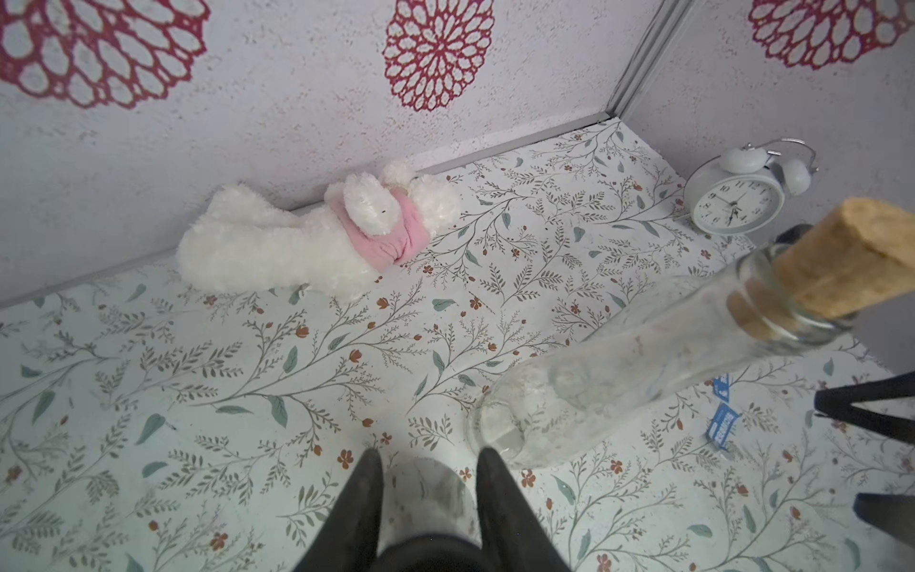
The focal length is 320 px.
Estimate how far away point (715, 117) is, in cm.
57.1
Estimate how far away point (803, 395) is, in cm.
41.0
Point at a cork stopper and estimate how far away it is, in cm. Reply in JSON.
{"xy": [811, 269], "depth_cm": 7.7}
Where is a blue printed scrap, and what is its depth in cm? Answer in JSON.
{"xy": [722, 422], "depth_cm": 38.5}
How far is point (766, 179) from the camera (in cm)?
43.6
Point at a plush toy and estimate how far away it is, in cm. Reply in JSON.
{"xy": [249, 247], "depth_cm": 31.1}
